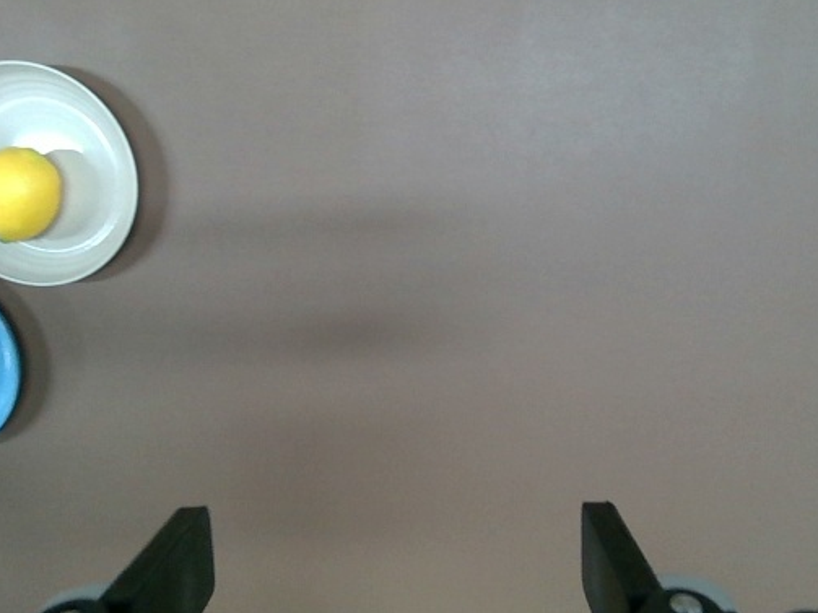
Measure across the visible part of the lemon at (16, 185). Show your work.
Actual span ≈ 7.7 cm
Endpoints: (16, 148), (16, 239)
Span in pixels = 239 - 148 = 91 px
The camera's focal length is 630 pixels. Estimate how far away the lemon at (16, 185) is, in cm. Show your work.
Depth = focal length * actual span / span in pixels = 630 * 7.7 / 91 = 53.3 cm
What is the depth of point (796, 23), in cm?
51.7
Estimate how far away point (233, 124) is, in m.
0.56
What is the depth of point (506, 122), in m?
0.55
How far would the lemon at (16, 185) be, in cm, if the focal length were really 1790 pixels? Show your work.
Depth = focal length * actual span / span in pixels = 1790 * 7.7 / 91 = 151.5 cm
